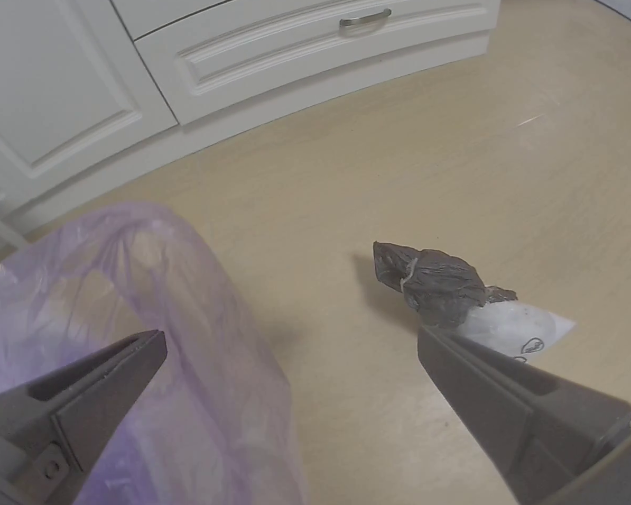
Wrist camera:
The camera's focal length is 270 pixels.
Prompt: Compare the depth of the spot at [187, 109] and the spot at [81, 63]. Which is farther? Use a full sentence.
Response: Ranking the spot at [187, 109] and the spot at [81, 63] by depth, the farther comes out as the spot at [187, 109].

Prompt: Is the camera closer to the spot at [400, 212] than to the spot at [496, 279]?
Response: no

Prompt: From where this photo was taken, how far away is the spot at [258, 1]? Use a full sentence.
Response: Looking through the camera, the spot at [258, 1] is about 30.2cm away.

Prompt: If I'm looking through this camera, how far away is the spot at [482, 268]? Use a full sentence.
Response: The distance between the camera and the spot at [482, 268] comes out to 34.7cm.

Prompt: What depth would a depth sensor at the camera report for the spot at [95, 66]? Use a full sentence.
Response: In camera coordinates, the spot at [95, 66] has a depth of 28.2cm.

